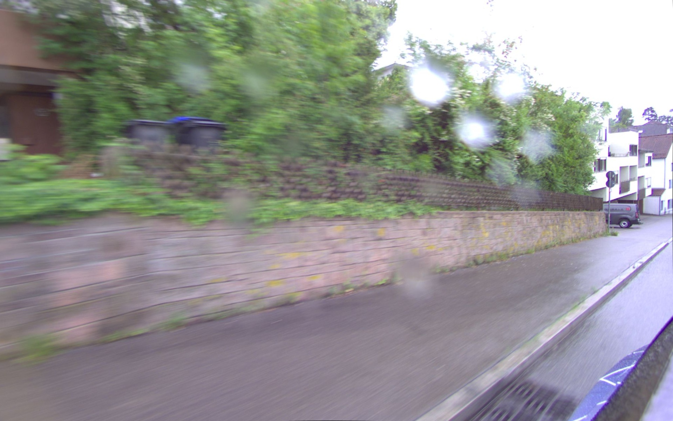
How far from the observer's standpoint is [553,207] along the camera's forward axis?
1267 centimetres

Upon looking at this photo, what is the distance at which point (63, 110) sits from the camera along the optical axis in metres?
6.62

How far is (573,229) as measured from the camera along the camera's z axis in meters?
13.3

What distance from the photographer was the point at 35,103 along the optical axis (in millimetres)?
7827

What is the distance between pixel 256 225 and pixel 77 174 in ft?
6.47

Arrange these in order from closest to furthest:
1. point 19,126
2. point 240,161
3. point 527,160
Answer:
point 240,161 → point 19,126 → point 527,160

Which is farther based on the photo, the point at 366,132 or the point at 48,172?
the point at 366,132

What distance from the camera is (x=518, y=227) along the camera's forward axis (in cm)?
943

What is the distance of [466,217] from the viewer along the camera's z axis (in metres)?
7.54

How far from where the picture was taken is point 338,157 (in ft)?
20.2

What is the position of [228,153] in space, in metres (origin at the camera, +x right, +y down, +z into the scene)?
(-1.26, -0.62, 4.22)

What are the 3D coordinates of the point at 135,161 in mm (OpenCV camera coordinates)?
(-1969, -431, 3480)

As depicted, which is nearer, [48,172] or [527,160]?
[48,172]

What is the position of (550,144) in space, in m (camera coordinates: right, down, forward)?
(7.78, -2.13, 12.40)

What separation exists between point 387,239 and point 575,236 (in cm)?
1145

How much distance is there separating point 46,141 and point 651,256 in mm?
15952

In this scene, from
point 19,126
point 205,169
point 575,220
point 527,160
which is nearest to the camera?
point 205,169

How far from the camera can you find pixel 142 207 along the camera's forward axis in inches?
133

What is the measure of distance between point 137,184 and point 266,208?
4.59 ft

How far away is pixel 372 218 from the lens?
5528mm

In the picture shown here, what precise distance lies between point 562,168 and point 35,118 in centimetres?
1815

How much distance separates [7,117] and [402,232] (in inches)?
340

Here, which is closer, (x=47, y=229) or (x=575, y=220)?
(x=47, y=229)
